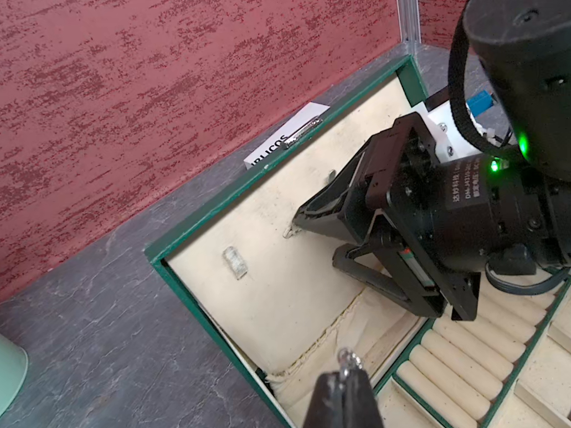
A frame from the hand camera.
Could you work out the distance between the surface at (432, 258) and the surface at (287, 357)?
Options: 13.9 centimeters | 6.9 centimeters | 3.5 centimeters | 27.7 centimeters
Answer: 13.9 centimeters
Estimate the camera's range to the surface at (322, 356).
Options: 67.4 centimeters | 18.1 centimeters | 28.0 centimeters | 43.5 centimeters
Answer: 28.0 centimeters
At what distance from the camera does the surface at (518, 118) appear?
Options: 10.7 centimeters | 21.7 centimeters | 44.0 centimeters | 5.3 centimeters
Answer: 10.7 centimeters
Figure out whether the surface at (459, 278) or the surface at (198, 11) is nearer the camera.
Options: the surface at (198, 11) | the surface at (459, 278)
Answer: the surface at (459, 278)
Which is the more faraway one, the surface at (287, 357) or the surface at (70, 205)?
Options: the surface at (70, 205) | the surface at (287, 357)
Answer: the surface at (70, 205)
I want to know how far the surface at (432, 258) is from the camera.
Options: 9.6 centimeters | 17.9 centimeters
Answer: 17.9 centimeters
